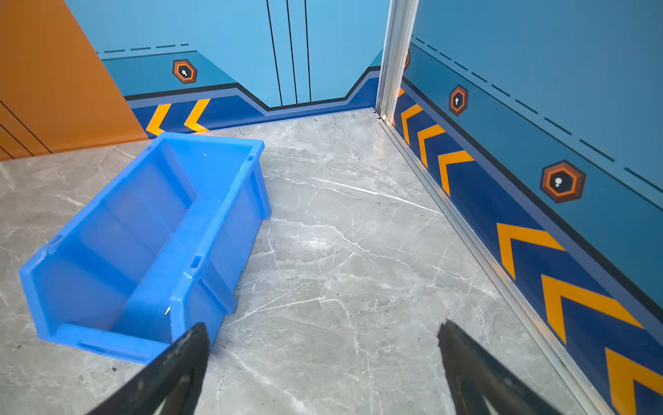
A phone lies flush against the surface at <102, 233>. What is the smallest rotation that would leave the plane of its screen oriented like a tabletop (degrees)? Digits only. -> 89
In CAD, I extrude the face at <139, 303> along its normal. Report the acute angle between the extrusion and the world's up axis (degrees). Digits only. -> 2
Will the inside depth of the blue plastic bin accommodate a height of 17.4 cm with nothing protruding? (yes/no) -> No
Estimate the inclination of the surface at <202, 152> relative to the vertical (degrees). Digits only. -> 4
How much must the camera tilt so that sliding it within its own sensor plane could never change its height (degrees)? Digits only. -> 41
